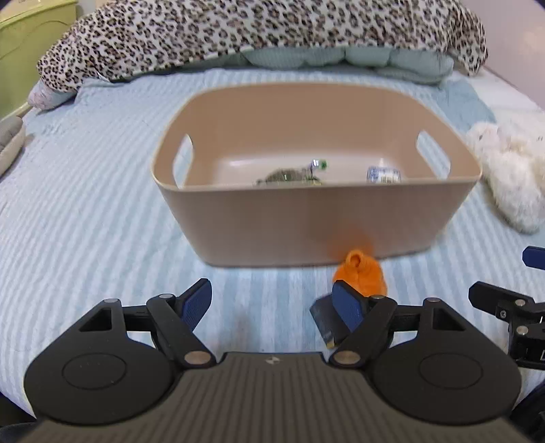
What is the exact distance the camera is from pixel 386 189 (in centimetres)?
16.1

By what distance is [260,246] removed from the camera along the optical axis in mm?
214

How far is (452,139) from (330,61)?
0.601 meters

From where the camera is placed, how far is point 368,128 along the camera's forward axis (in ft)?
1.098

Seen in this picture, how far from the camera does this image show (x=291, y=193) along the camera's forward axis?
16.1 cm

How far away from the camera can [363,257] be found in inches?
8.67

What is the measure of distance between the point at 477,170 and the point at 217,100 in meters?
0.307

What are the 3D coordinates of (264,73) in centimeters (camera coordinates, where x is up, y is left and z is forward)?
(39.9, 2.4, 60.3)

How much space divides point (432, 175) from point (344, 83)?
164mm

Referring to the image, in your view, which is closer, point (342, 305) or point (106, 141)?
point (342, 305)

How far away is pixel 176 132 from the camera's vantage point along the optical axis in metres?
0.240

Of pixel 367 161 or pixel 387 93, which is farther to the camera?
pixel 367 161

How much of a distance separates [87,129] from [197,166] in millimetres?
401

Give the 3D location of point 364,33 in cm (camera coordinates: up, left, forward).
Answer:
(51.6, -24.8, 52.2)

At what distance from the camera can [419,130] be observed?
0.282 meters

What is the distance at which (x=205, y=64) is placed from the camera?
61.9 centimetres

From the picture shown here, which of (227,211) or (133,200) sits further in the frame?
(133,200)

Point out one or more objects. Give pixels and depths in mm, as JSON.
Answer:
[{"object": "green foil packet", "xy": [290, 175], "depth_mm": 303}, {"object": "blue patterned pack", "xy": [383, 174], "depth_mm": 313}, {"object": "tan plastic bin", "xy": [316, 222], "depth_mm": 188}, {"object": "small dark card", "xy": [325, 320], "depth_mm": 189}]
